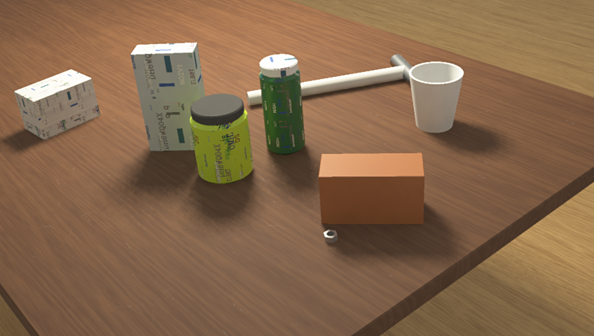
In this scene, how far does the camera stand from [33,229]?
38.68 inches

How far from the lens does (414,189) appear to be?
901mm

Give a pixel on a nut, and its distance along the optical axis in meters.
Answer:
(330,236), 0.920 meters

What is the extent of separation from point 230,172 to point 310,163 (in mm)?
129

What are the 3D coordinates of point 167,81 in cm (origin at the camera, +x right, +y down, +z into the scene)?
(-19.9, -13.2, 107.9)

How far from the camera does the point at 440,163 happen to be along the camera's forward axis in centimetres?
105.5

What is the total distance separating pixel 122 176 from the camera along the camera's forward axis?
108.6cm

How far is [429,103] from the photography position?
43.37 inches

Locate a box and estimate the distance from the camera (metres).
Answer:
[57, 103], 1.204 metres

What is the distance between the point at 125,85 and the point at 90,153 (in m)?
0.266

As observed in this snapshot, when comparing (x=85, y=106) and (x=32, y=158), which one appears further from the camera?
(x=85, y=106)

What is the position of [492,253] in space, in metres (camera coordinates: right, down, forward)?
(0.252, 0.109, 0.908)

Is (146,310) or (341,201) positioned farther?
(341,201)

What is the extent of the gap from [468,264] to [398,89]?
0.479 meters

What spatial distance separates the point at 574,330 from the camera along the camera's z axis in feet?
5.286

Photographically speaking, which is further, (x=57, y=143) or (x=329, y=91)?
(x=329, y=91)

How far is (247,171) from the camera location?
1.051 meters

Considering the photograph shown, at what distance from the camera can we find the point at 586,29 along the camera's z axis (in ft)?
10.283

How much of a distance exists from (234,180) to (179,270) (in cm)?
20.0
